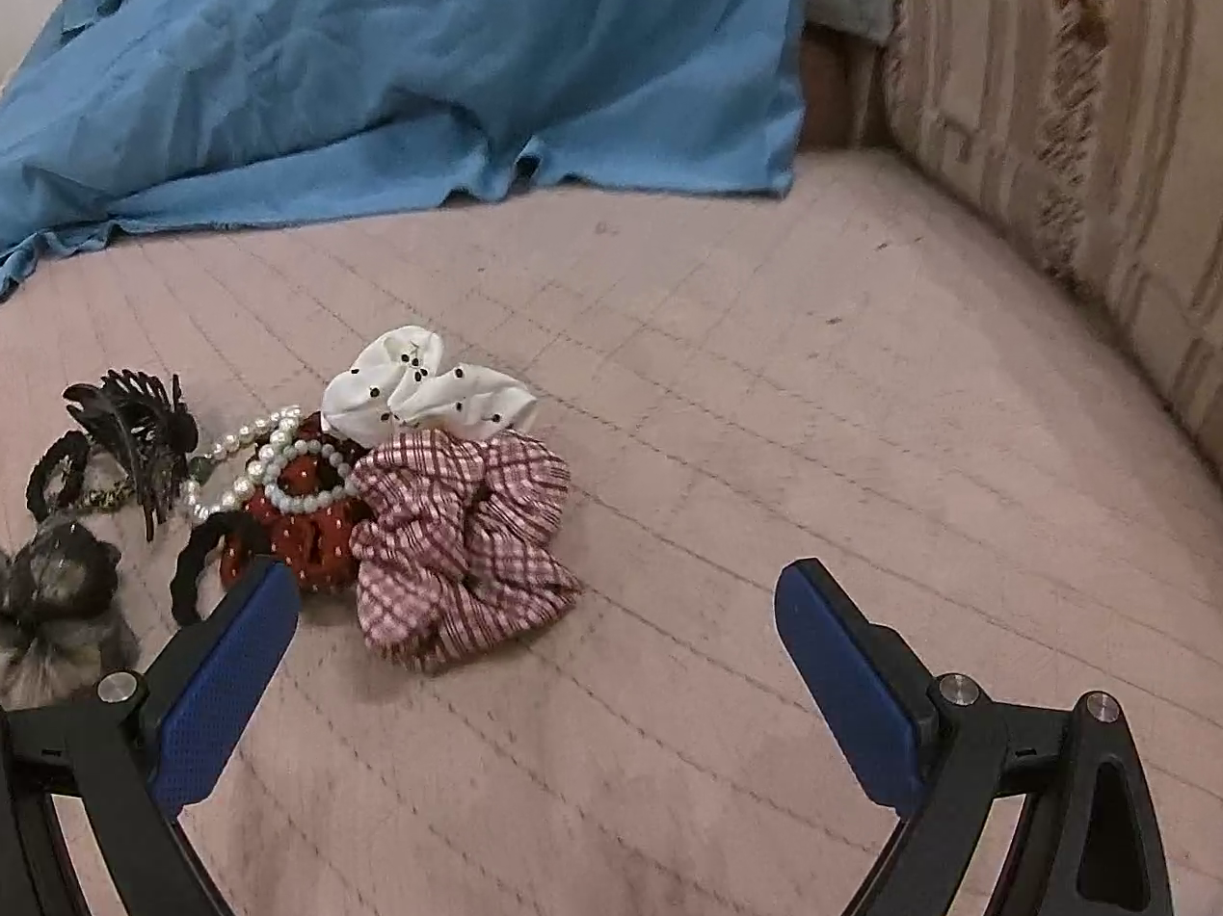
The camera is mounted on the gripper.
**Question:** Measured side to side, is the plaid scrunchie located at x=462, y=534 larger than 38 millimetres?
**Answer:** yes

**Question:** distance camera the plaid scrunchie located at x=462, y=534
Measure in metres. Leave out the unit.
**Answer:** 0.193

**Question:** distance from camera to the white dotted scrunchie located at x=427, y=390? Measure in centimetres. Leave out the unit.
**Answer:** 19.6

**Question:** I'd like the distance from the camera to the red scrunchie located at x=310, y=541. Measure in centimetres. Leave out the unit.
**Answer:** 19.0

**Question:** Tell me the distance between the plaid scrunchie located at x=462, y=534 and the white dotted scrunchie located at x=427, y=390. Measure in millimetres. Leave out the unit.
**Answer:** 49

